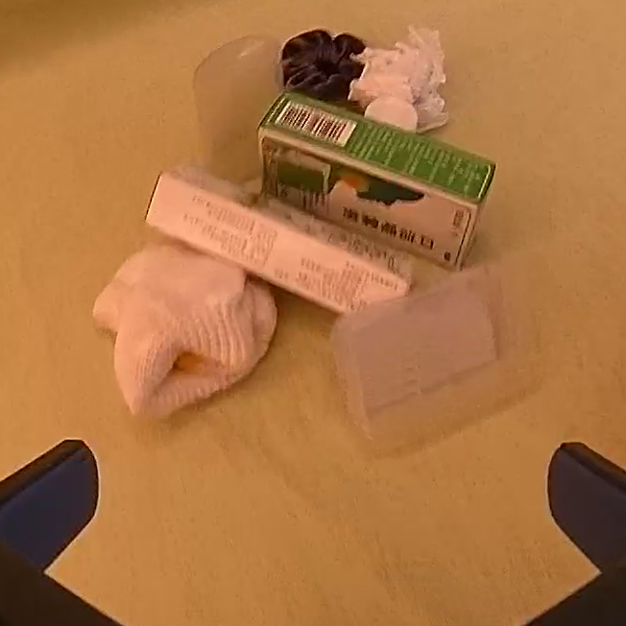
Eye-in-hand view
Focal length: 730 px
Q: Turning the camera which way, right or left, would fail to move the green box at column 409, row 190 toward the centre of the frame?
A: left
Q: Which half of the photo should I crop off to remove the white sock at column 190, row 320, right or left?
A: left
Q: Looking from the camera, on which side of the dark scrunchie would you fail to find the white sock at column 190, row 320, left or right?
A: right
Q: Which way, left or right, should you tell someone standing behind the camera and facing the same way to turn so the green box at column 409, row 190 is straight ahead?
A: right
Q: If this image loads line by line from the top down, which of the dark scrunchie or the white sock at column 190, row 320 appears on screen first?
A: the dark scrunchie
